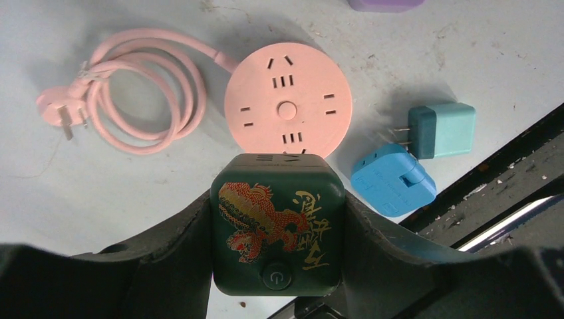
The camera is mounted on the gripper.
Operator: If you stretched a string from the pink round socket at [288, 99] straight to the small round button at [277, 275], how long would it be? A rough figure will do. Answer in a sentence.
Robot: My estimate is 0.14 m.
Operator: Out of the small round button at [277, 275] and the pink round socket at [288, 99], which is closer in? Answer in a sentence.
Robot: The small round button sits closer.
